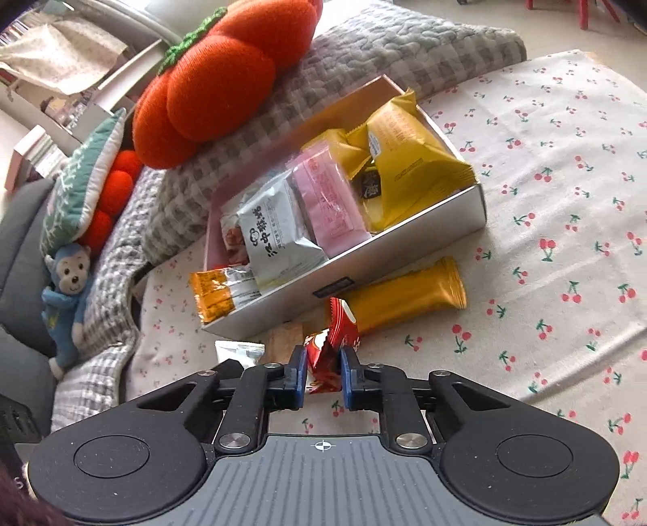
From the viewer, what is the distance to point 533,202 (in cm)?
17.7

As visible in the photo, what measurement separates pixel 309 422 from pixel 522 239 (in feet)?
0.663

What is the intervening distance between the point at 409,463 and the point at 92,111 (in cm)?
152.9

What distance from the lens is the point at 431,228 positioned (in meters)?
0.184

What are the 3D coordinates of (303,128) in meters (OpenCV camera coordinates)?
(-0.022, -0.167, 0.304)

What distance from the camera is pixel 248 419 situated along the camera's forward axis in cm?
6.6

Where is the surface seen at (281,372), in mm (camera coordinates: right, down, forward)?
(-14, 31, 99)

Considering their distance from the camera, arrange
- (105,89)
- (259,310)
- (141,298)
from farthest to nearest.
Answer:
(105,89)
(141,298)
(259,310)

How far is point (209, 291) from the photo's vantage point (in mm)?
243

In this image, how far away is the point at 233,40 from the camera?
248 millimetres

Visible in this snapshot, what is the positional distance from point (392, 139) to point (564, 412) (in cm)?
20.2

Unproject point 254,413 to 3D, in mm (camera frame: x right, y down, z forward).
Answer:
(-17, 33, 68)

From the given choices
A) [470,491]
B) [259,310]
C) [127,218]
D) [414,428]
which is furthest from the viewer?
[127,218]

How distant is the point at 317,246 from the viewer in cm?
20.6

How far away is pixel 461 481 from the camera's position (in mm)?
43

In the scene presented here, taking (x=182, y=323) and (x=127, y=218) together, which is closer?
(x=182, y=323)

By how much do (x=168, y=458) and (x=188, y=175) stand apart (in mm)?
409

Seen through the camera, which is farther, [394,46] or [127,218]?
[127,218]

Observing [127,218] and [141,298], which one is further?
[127,218]

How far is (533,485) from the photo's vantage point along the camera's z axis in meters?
0.036

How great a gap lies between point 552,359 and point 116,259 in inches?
24.74

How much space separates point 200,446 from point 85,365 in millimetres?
593

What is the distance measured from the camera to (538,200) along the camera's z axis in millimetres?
175
